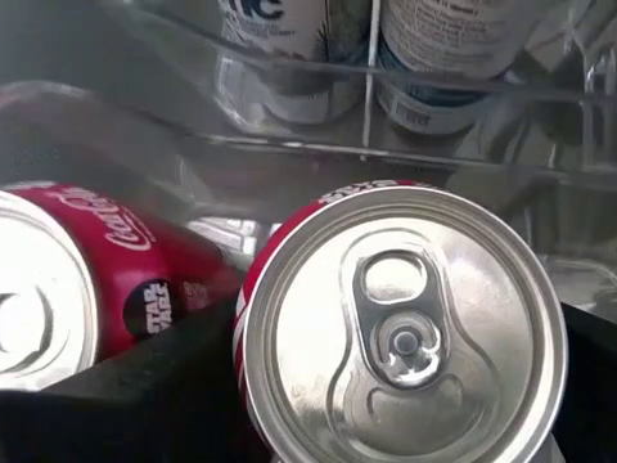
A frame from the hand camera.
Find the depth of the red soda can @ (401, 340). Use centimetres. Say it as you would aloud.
eight centimetres
